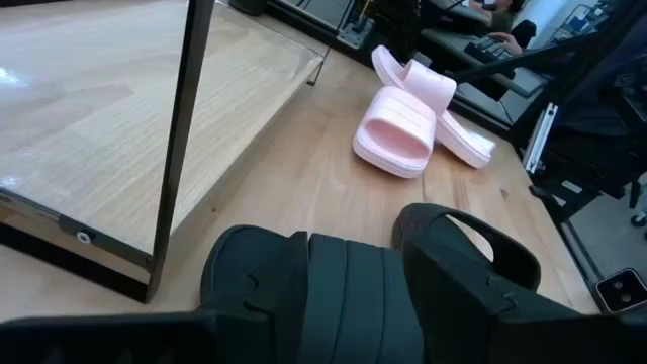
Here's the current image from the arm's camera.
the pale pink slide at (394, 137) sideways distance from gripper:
7.3 cm right
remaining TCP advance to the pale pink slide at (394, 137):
30.4 cm
